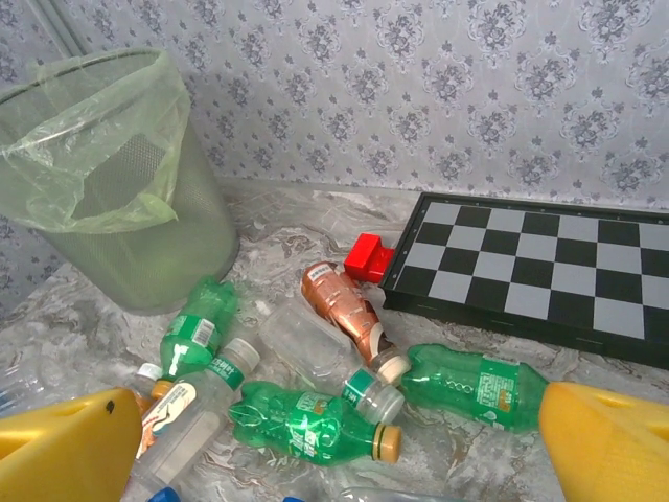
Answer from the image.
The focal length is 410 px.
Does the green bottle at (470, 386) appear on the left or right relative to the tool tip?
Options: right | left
right
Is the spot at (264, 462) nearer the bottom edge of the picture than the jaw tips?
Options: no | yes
yes
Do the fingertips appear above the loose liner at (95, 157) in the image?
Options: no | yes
no
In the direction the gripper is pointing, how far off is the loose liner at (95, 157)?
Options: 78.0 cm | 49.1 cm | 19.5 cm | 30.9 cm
30.9 cm
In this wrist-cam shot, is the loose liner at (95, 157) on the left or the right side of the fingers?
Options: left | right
left
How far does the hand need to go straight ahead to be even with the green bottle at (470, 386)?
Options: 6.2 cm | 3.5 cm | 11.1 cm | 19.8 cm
19.8 cm
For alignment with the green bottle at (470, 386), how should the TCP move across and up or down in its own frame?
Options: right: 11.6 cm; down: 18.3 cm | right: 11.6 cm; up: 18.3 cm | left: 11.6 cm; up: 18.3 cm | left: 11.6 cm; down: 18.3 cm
right: 11.6 cm; down: 18.3 cm
